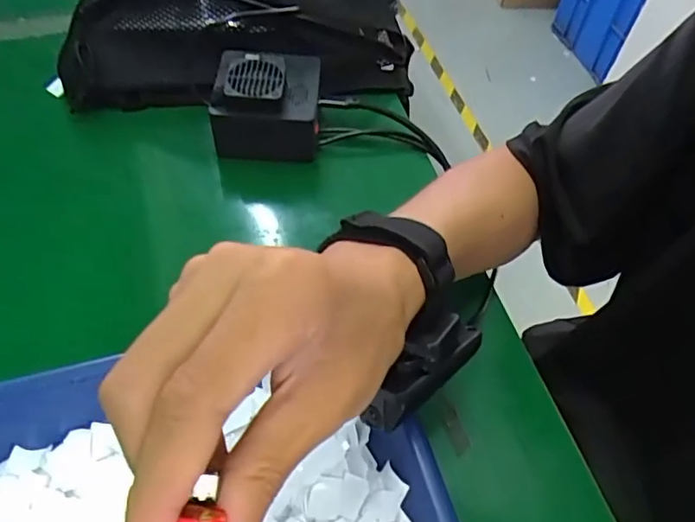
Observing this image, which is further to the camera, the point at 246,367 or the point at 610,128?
the point at 610,128

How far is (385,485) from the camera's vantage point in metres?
0.282

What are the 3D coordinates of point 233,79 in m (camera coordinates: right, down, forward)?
(-0.081, -0.130, 0.399)

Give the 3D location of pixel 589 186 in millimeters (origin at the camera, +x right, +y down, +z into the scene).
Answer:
(135, -42, 312)

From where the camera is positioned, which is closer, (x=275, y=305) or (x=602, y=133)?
(x=275, y=305)

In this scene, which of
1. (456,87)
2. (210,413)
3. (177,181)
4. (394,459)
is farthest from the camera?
(456,87)

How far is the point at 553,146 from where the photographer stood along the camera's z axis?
0.344 metres

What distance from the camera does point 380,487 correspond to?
0.925ft

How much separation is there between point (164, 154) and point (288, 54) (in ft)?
0.587

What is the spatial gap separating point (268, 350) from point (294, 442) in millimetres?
35

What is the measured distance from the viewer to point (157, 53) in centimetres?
44.7

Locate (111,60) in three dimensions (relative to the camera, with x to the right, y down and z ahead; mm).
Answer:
(-185, -158, 438)

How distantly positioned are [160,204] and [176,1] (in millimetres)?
232

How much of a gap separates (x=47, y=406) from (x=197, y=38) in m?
0.298

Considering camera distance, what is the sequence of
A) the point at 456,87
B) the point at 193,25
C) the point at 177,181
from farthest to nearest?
the point at 456,87, the point at 177,181, the point at 193,25

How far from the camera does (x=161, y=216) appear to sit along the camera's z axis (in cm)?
61.8

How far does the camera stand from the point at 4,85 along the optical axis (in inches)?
18.46

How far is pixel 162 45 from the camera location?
44.7cm

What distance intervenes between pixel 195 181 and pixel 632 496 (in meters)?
0.469

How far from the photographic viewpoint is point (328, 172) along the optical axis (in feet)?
1.520

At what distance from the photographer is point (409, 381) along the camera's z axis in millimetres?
244

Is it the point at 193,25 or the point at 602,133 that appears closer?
the point at 602,133

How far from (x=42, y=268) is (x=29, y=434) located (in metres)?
0.393
